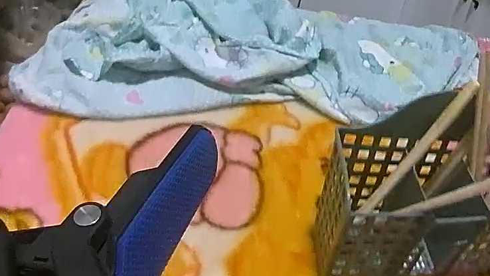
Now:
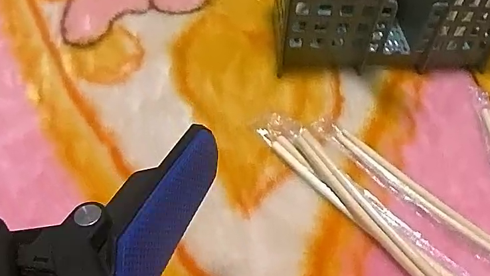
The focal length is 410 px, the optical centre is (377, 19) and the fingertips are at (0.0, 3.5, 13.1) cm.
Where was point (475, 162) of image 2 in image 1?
out of view
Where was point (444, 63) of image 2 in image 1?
[461, 274]
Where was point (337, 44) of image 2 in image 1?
[371, 269]
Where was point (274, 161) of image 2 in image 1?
out of view
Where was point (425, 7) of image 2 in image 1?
[448, 238]
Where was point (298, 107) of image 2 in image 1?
out of view
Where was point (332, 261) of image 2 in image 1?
out of view
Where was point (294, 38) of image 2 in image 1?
[336, 268]
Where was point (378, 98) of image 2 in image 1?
out of view
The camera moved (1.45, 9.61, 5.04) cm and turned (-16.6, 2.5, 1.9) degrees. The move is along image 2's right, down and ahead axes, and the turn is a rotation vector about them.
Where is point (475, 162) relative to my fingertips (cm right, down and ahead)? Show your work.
Match in image 1: out of view, so can't triangulate
Depth ≈ 26.2 cm
Right of the camera ≈ 6.7 cm
Down from the camera ≈ 9.7 cm
Offset = (right, down, depth) − fingertips = (6.7, 9.7, 26.2) − (0.0, 3.5, 13.1) = (6.7, 6.2, 13.1) cm
Is that point where the fingertips would close? no
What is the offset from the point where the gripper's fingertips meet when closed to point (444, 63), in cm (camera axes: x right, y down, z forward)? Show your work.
Match in image 1: (461, 274)
Lens distortion: too large to triangulate
Depth ≈ 32.5 cm
Right of the camera = (x − centre x) × depth ÷ focal length = (444 − 377) × 32.5 ÷ 410 = 5.3 cm
Down from the camera = (y − centre y) × depth ÷ focal length = (63 − 19) × 32.5 ÷ 410 = 3.5 cm
Offset = (right, down, depth) − fingertips = (5.3, 3.5, 32.5) − (0.0, 3.5, 13.1) = (5.3, 0.0, 19.4) cm
Is that point where the fingertips would close? no
